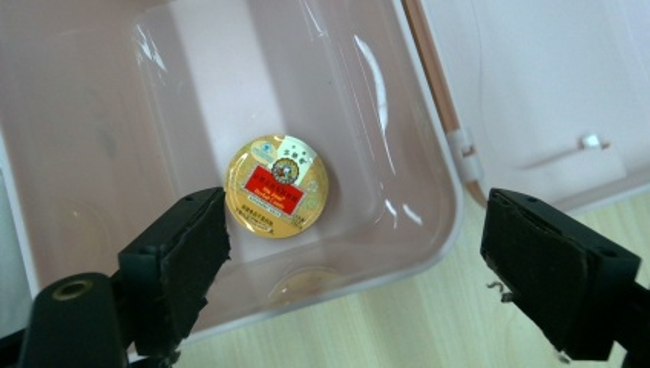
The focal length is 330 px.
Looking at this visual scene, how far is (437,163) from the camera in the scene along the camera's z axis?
0.129m

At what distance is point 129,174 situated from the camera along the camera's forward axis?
0.243 meters

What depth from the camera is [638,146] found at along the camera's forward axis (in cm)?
16.1

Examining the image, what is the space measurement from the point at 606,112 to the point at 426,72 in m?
0.102

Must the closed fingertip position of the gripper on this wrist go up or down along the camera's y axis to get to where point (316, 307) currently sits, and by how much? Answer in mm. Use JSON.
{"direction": "down", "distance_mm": 82}

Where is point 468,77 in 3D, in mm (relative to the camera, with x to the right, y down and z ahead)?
(64, -48, 147)

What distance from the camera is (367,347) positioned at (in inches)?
9.61

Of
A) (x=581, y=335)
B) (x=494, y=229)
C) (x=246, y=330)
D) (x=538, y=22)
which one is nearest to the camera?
(x=581, y=335)

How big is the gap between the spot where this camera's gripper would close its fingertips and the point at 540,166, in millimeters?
98

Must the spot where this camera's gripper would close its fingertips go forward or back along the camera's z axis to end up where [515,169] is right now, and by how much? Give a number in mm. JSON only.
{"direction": "forward", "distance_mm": 36}

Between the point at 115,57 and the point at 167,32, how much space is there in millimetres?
43

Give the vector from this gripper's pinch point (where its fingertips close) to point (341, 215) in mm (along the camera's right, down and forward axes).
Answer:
(4, 15, 134)

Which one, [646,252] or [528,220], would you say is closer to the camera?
[528,220]

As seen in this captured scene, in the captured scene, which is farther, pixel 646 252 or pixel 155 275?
pixel 646 252

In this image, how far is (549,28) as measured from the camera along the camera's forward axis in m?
0.167

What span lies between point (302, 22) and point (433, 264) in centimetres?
20.8

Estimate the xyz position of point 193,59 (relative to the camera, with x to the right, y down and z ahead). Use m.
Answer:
(-0.097, -0.094, 0.247)

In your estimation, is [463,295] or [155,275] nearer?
[155,275]

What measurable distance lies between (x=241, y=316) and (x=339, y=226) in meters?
0.134

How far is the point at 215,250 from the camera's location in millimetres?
84

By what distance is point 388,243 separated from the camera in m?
0.247

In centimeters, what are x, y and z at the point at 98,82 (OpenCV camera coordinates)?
(-16.5, -7.5, 24.3)

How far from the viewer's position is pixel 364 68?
0.829 ft

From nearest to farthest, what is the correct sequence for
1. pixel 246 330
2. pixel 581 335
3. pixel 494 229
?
pixel 581 335 → pixel 494 229 → pixel 246 330

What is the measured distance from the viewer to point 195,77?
24.7 cm

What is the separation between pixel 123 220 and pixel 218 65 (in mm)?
134

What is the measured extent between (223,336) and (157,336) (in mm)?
198
